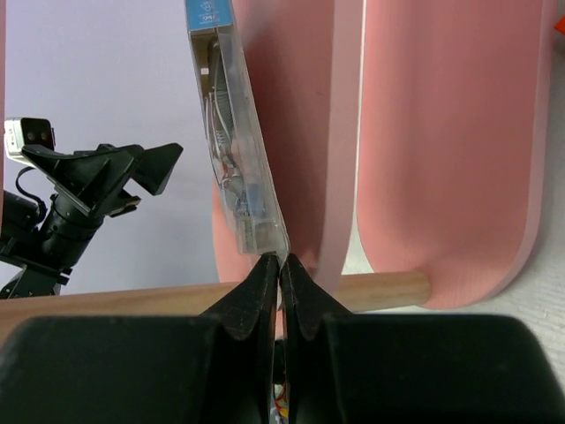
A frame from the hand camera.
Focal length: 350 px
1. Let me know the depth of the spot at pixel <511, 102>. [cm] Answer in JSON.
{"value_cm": 23.8}
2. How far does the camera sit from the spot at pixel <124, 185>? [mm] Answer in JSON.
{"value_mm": 362}
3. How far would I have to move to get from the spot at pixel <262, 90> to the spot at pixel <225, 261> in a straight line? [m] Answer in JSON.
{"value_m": 0.132}
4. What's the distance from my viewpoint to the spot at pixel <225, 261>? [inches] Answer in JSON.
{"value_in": 10.6}
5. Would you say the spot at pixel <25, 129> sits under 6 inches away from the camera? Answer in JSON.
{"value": false}
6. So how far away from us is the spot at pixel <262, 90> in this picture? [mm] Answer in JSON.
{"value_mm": 204}
